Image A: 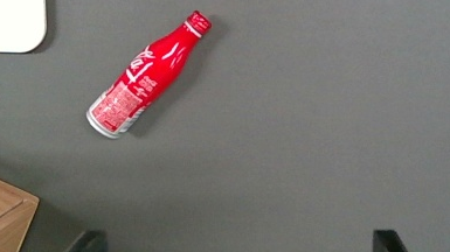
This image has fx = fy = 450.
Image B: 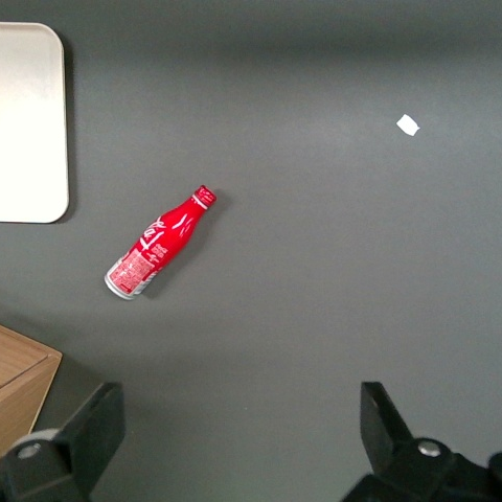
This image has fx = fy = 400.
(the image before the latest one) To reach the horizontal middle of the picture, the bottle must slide right.
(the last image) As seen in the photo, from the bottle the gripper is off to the right.
